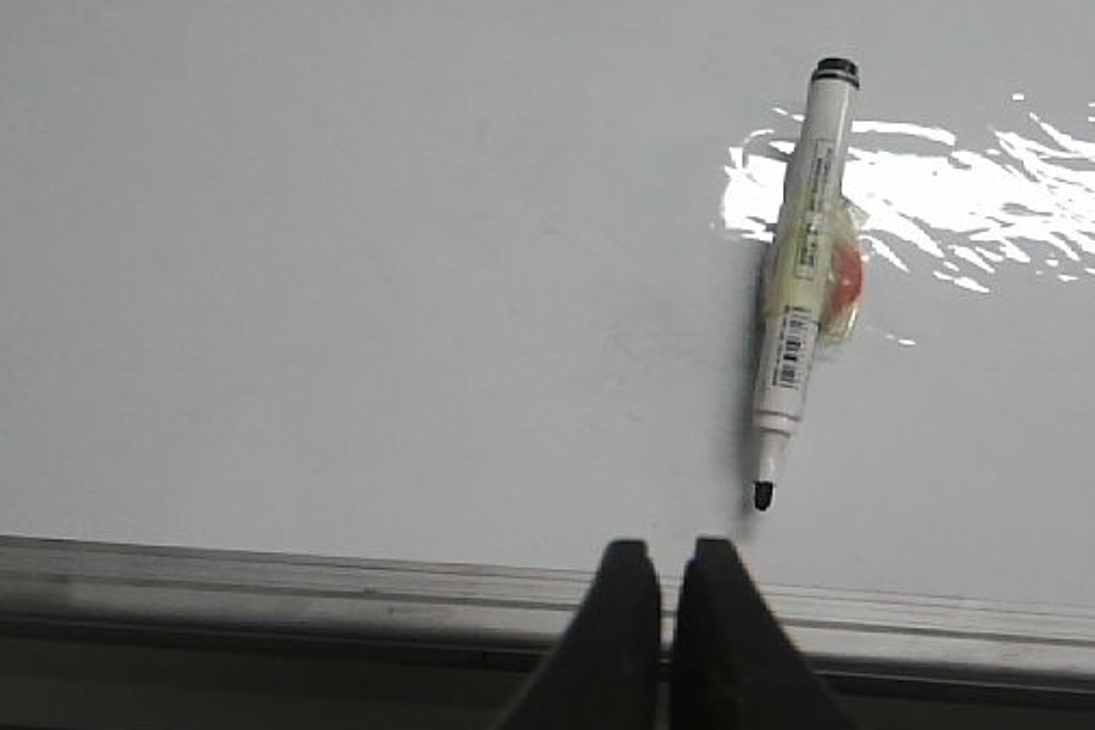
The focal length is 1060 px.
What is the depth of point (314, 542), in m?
0.293
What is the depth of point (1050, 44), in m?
0.363
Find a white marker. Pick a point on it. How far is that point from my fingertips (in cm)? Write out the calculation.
Where the fingertips would meet: at (671, 614), depth ≈ 11.6 cm
White marker: at (801, 280), depth ≈ 30.6 cm
Forward = object depth − fingertip depth = 30.6 − 11.6 = 19.0 cm
Right of the fingertips ≈ 3.7 cm
Down from the fingertips ≈ -4.2 cm
Straight-line distance = √(forward² + right² + down²) = √(19.0² + 3.7² + (-4.2)²) = 19.8 cm
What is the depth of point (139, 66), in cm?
33.8
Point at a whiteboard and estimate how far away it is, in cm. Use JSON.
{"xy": [306, 161], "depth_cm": 33.1}
